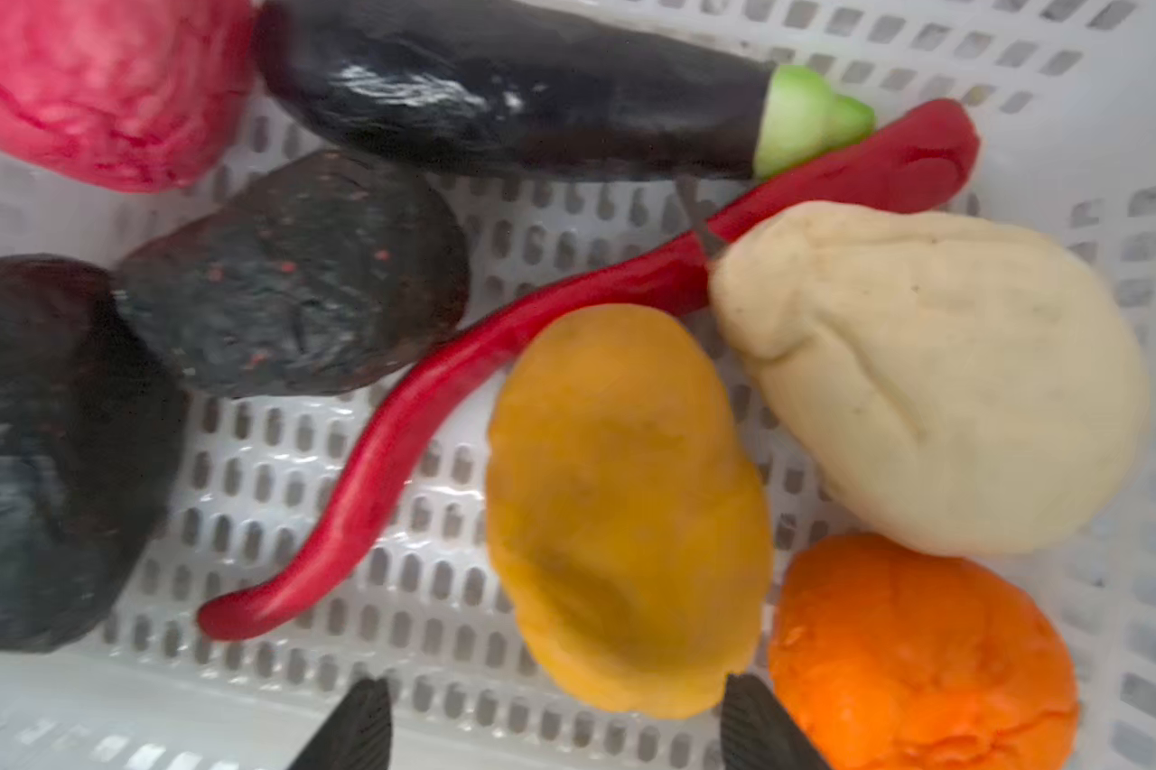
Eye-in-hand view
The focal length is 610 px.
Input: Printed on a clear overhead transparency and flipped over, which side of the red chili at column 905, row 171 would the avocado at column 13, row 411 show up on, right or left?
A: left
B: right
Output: B: right
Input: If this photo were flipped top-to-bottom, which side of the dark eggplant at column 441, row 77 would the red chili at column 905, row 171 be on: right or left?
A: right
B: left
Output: A: right
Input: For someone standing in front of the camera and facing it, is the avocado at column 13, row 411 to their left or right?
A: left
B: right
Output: B: right
